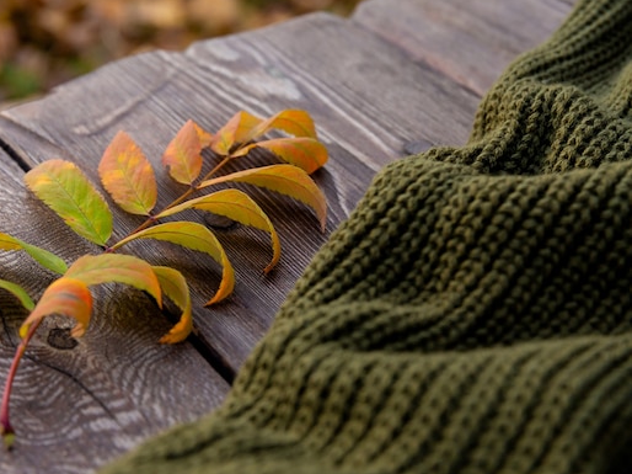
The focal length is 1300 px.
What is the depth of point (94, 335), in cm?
52.3
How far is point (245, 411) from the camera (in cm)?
47.5
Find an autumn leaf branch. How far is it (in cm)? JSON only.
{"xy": [138, 202], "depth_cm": 56.9}
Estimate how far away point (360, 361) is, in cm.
46.8
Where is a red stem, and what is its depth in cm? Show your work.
Pixel: (7, 389)
Edges: (4, 445), (35, 321)
Size in the image = sqrt((35 - 4)^2 + (445 - 321)^2) = 128 px
Physical size ≈ 4.7 cm
Depth = focal length * physical size / size in the image = 1300 * 4.7 / 128 = 47.7 cm
